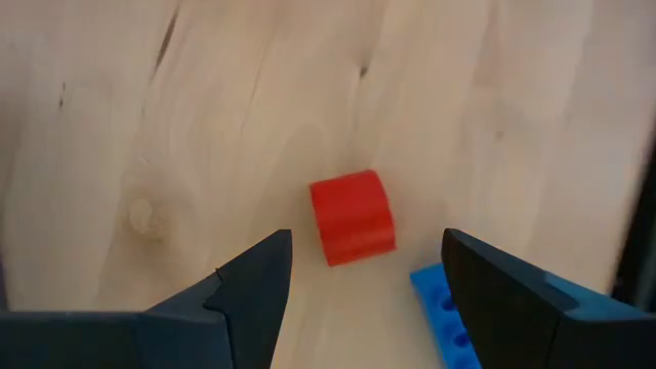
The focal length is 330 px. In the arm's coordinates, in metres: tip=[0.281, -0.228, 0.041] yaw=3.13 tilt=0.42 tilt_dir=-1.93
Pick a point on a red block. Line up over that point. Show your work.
Red block: pixel (354, 216)
Spot straight below the gripper: (343, 235)
Offset right in the image ≈ 0.005 m
Offset up in the image ≈ 0.008 m
Image right, in the arm's axes = (cos(yaw), sin(yaw)) = (cos(3.13), sin(3.13)) = (-1.000, 0.012)
Image up, in the arm's axes = (-sin(yaw), cos(yaw)) = (-0.012, -1.000)
Move = offset right * image right + offset up * image up = 0.005 * (-1.000, 0.012) + 0.008 * (-0.012, -1.000) = (-0.005, -0.008) m
New position = tip + move = (0.281, -0.228) + (-0.005, -0.008) = (0.276, -0.236) m
Distance to move = sqrt((-0.005)^2 + (-0.008)^2) = 0.009 m
Lined up to begin with (within 0.02 m)? 0.009 < 0.02, so yes
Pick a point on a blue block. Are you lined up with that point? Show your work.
Blue block: pixel (443, 317)
Spot straight below the gripper: (343, 235)
Offset right in the image ≈ 0.047 m
Offset up in the image ≈ -0.038 m
Image right, in the arm's axes = (cos(yaw), sin(yaw)) = (cos(3.13), sin(3.13)) = (-1.000, 0.012)
Image up, in the arm's axes = (-sin(yaw), cos(yaw)) = (-0.012, -1.000)
Move = offset right * image right + offset up * image up = 0.047 * (-1.000, 0.012) + (-0.038) * (-0.012, -1.000) = (-0.047, 0.039) m
New position = tip + move = (0.281, -0.228) + (-0.047, 0.039) = (0.234, -0.189) m
Distance to move = sqrt((-0.047)^2 + 0.039^2) = 0.061 m
Lined up (within 0.02 m)? 0.061 >= 0.02, so no
